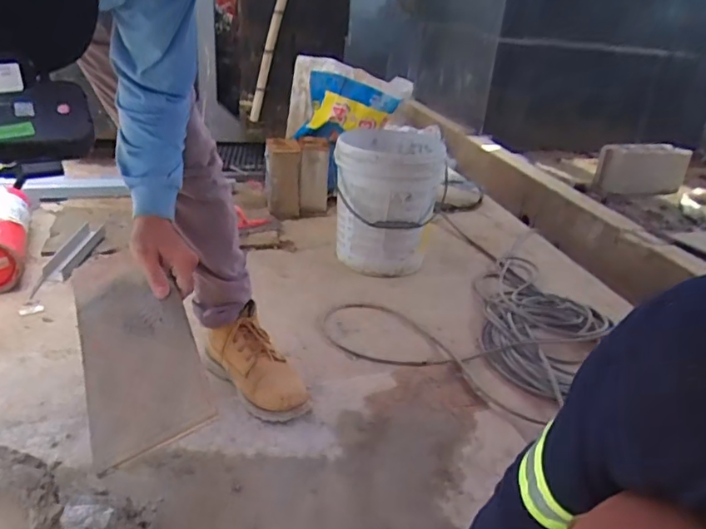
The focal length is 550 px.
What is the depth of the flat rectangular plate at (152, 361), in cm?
66.1
